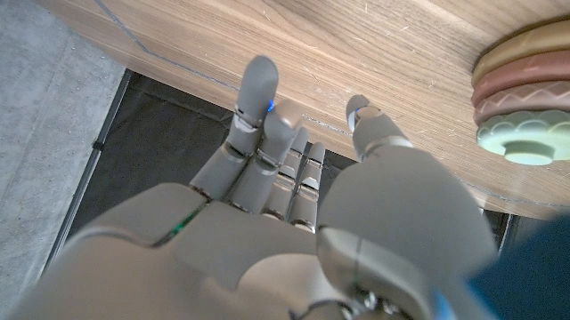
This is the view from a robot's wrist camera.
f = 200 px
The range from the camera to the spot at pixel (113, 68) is 66.1 cm.
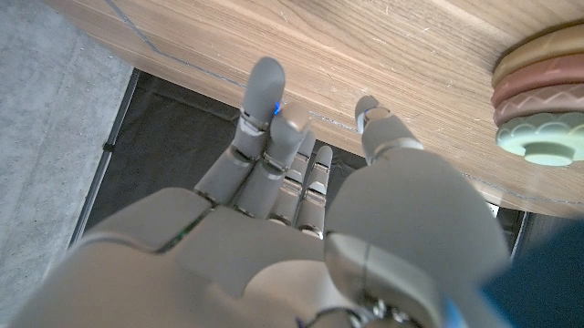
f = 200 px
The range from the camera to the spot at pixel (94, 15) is 39.7 cm.
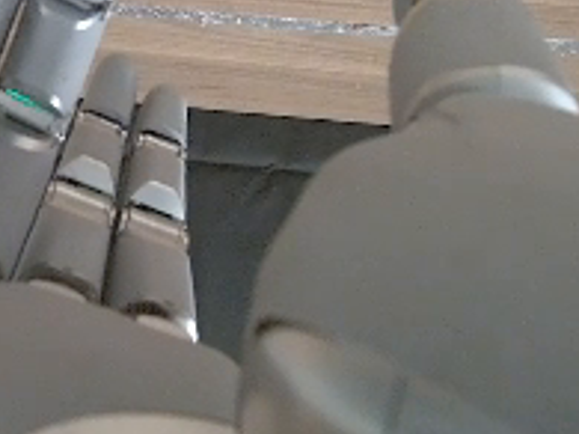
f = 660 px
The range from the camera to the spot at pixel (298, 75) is 53.7 cm.
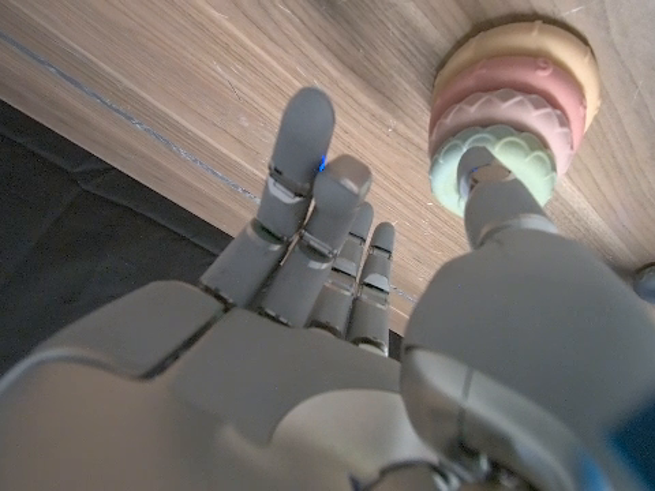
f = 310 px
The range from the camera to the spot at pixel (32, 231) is 56.7 cm.
